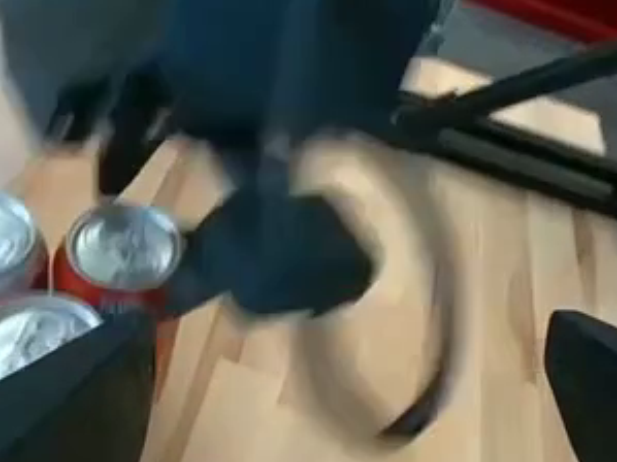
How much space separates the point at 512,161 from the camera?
0.634 m

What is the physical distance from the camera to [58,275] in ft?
0.999

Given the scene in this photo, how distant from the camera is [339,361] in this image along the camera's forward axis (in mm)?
450

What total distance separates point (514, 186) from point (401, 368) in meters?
0.259

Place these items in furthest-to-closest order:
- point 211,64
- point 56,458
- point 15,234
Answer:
point 15,234, point 211,64, point 56,458

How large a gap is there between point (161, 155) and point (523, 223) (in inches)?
12.64

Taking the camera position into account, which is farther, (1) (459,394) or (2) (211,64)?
(1) (459,394)

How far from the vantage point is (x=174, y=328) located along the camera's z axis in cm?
35.8

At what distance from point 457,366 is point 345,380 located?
0.283ft

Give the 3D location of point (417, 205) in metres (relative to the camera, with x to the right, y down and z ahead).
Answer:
(0.094, -0.022, 0.581)

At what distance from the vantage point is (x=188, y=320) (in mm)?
440

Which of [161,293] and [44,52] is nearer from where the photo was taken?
[44,52]

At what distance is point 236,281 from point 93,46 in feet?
0.279

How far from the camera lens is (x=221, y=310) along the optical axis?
17.82 inches

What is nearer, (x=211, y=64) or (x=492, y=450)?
(x=211, y=64)

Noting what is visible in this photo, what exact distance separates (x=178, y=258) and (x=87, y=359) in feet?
0.775

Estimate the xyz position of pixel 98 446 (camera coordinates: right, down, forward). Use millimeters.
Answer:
(-26, 26, 81)

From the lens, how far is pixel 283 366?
17.16 inches

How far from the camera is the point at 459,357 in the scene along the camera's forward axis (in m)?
0.478

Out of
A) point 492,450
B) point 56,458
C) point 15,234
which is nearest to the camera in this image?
point 56,458

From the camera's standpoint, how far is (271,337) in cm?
44.9

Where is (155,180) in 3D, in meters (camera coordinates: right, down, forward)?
(-0.120, -0.040, 0.520)

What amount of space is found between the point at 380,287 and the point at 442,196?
0.134 metres
